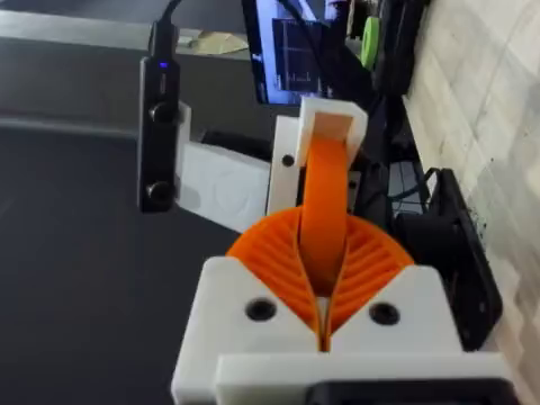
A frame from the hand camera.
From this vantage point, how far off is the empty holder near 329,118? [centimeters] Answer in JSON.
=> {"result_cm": 19.9}
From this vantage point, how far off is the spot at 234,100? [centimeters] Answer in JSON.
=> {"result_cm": 328.1}
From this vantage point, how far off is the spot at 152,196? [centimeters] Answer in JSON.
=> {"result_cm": 35.2}
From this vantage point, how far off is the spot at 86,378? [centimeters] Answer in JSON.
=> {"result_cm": 191.8}
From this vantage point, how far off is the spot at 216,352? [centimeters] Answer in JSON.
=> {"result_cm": 12.6}
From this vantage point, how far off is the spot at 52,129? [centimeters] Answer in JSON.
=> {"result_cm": 349.0}
